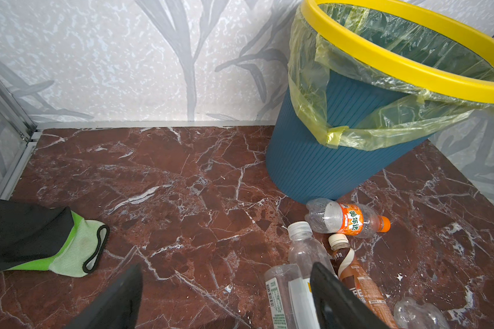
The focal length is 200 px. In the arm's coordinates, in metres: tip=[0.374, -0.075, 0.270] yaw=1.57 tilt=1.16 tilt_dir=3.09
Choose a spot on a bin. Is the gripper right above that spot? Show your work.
Bin: pixel (325, 159)
Spot straight below the gripper: (201, 318)
Error right in the image ≈ 0.180 m
Error up in the image ≈ 0.186 m
Image right, in the arm's axes = (cos(yaw), sin(yaw)) = (cos(1.57), sin(1.57)) = (0.001, 1.000)
Image up, in the arm's axes = (-sin(yaw), cos(yaw)) = (-1.000, 0.001)
Move = error right × image right + error up × image up = 0.180 × (0.001, 1.000) + 0.186 × (-1.000, 0.001) = (-0.186, 0.180) m
Target = tip + move = (0.374, -0.075) + (-0.186, 0.180) = (0.188, 0.105) m
Length of the move = √((-0.186)² + 0.180²) = 0.259 m
Lined up (within 0.02 m)? 0.259 ≥ 0.02, so no
